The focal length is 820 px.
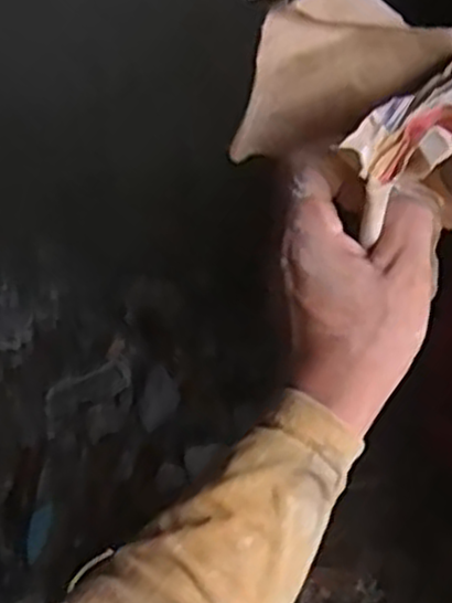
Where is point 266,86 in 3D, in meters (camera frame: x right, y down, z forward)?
(0.017, -0.093, 0.346)

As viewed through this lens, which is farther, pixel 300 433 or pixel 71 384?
pixel 71 384

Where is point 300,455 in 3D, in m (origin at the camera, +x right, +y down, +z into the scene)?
(0.031, 0.063, 0.340)

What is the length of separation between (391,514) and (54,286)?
0.921 metres

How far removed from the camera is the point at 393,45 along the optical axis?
0.354 meters

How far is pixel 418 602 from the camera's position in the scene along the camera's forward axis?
1.327m

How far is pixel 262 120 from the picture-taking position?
36.9cm

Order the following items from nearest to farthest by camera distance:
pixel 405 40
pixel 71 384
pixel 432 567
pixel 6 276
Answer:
pixel 405 40 < pixel 432 567 < pixel 71 384 < pixel 6 276

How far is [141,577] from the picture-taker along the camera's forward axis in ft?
1.096

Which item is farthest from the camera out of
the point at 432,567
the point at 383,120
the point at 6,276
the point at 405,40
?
the point at 6,276

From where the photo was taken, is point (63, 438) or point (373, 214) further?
point (63, 438)

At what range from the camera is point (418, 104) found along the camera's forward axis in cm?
32.9

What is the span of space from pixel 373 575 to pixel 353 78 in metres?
1.142

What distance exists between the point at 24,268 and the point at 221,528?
164.2 cm

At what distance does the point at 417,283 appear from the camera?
0.342m

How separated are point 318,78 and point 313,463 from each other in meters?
0.167

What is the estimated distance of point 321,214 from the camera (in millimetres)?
340

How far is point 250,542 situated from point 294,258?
115 millimetres

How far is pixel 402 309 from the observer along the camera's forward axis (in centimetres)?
34.1

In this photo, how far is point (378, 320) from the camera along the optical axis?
340 mm

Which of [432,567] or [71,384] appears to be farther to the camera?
[71,384]

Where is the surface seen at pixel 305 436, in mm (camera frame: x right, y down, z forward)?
(33, 55, 342)

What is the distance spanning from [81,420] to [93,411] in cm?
3.0
